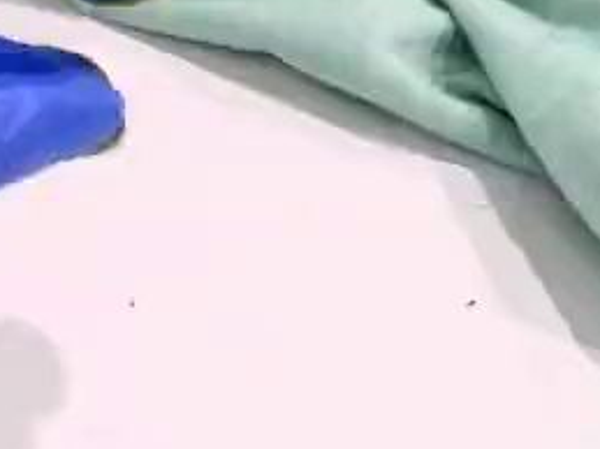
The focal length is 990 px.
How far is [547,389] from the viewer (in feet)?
0.49

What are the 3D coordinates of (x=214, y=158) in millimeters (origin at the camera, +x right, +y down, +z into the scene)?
(-15, -13, 173)

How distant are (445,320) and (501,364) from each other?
1.0 centimetres

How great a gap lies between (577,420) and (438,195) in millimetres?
45

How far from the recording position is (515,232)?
17.0cm

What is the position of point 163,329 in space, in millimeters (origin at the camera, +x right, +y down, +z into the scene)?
(-20, 17, 149)

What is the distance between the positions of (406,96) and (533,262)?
3.7 centimetres

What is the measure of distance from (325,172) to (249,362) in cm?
4.3

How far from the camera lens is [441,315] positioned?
0.515 ft

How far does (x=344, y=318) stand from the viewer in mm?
155

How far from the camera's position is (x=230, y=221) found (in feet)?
0.54

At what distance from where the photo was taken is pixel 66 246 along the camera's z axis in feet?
0.52

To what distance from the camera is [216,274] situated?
15.7 centimetres

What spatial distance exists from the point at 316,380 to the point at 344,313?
0.044ft

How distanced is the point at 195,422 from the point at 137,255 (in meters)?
0.03

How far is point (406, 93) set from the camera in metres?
0.17

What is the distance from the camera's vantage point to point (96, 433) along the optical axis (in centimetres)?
13.7

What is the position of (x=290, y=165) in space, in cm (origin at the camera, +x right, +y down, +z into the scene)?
(-0.2, -1.1, 17.4)
